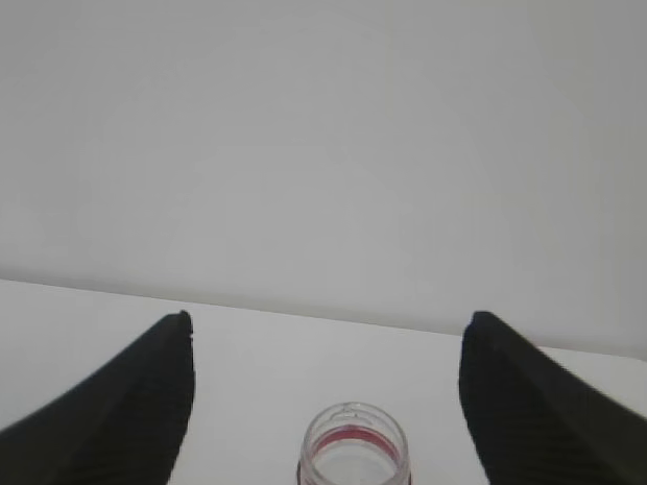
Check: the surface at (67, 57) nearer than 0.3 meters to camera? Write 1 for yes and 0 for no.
0
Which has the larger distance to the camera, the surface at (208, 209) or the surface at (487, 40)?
the surface at (208, 209)
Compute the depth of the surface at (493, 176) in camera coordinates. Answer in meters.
~0.431 meters
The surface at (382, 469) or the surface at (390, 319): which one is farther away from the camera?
the surface at (390, 319)
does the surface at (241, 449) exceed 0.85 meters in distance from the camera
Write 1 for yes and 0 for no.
0
